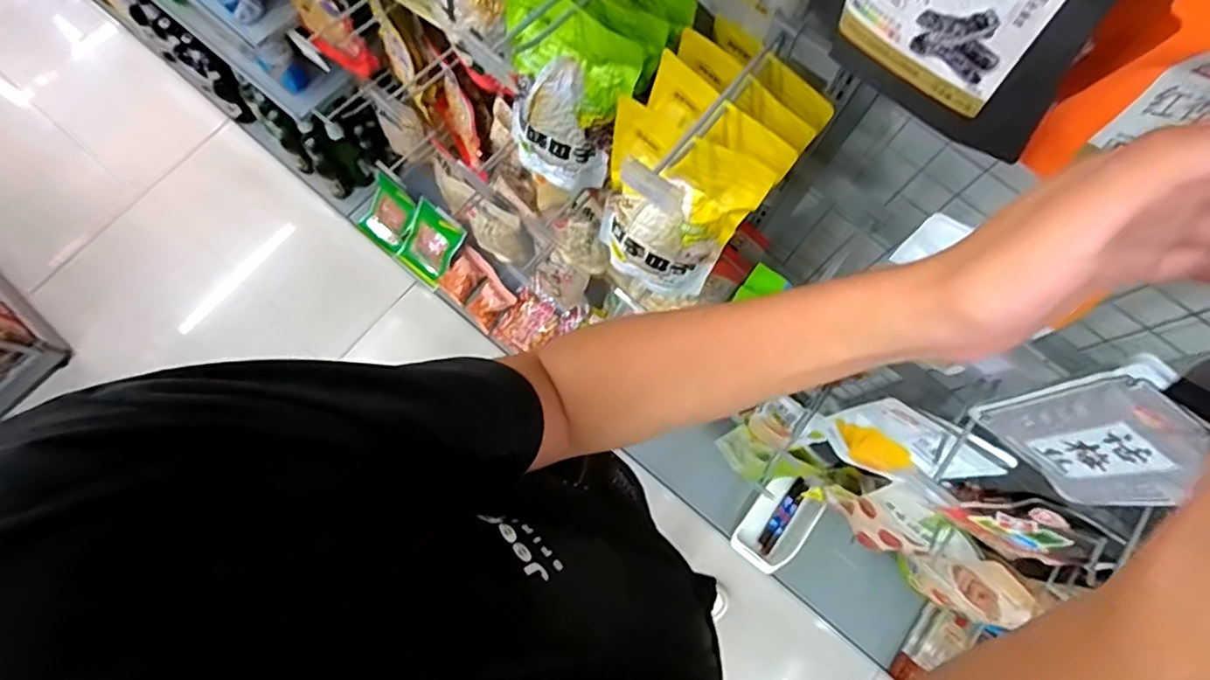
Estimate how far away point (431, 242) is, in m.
1.52
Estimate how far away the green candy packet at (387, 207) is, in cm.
159.2
